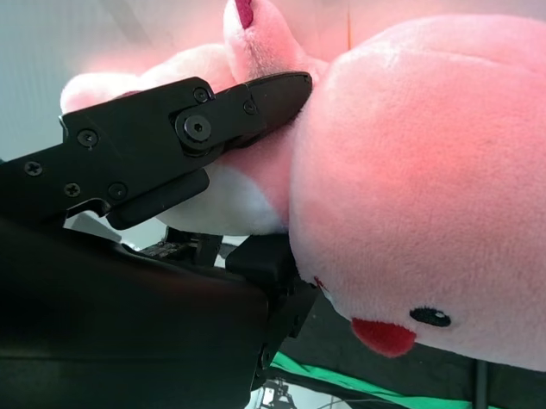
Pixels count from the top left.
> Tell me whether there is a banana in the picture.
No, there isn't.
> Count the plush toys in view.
One
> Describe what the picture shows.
A black robotic gripper is holding a pink plush toy with a black eye and a red patch on its face, with a green strip visible in the background below.
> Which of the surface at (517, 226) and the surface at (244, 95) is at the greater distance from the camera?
surface at (244, 95)
